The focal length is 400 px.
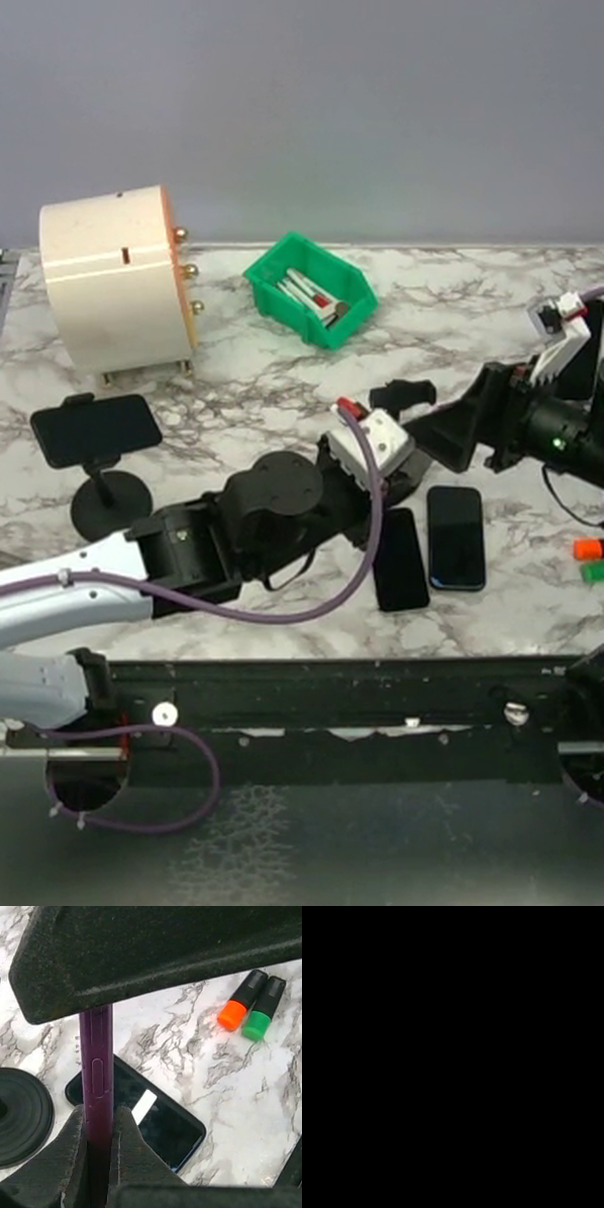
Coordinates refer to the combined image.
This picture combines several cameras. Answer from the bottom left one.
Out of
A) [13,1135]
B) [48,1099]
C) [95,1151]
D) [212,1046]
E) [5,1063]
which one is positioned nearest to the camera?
[95,1151]

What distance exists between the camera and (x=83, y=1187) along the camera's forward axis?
0.086 metres

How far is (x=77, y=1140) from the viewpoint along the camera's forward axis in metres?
0.106

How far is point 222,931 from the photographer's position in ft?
0.248

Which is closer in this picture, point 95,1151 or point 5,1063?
point 95,1151

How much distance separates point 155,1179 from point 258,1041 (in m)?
0.439

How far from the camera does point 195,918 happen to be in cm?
7.5

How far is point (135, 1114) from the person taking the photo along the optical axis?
42.2 cm

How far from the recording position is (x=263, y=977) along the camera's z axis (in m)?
0.536

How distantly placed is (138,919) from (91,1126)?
0.057 m

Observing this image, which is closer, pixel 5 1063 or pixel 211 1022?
pixel 5 1063

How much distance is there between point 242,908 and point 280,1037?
45.4 centimetres

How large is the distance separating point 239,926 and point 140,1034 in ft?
1.353

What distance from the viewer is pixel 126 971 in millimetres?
79

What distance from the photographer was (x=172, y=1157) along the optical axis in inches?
15.87

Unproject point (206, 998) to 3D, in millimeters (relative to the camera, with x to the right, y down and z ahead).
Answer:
(72, -76, 524)

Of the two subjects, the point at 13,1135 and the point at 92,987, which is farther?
the point at 13,1135

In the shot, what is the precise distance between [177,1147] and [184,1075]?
3.63 inches

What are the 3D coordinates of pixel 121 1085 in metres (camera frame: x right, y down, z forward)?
(-0.033, 0.031, 0.437)

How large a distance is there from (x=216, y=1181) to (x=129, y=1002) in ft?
0.792

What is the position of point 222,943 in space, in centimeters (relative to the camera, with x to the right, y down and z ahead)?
(1.3, -2.1, 7.6)

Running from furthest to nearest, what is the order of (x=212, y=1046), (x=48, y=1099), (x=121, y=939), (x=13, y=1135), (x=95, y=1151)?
(x=212, y=1046) > (x=48, y=1099) > (x=13, y=1135) > (x=95, y=1151) > (x=121, y=939)

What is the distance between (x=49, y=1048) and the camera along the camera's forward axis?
465 millimetres
